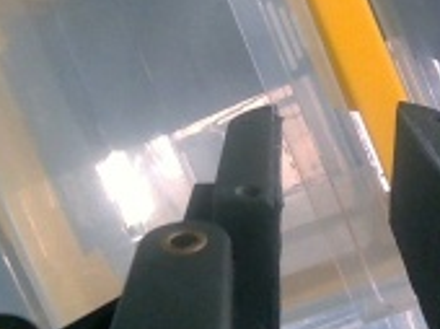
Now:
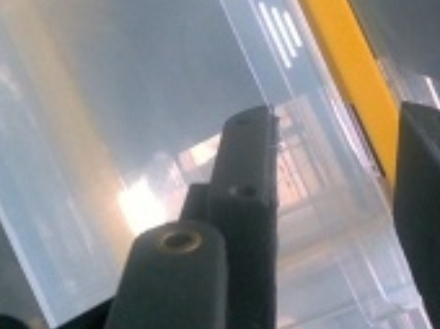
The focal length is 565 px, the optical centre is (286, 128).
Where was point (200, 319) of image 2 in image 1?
on the gripper
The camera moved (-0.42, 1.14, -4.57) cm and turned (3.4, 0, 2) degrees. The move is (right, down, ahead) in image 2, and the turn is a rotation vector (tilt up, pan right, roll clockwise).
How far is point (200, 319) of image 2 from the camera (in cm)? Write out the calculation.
Same point in image 1: it moves with the camera, so can't triangulate
Estimated depth ≈ 5.8 cm
